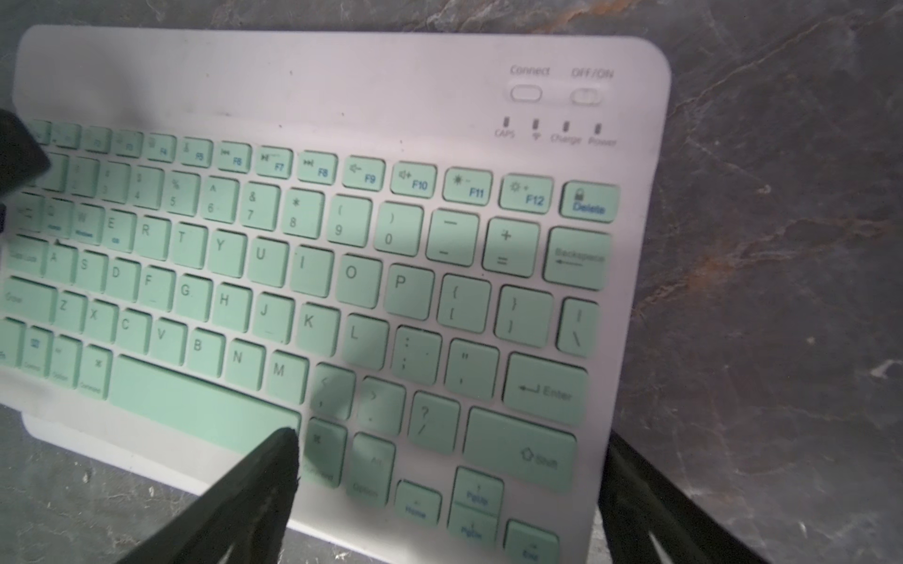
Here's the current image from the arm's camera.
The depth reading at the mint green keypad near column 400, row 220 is ten centimetres.
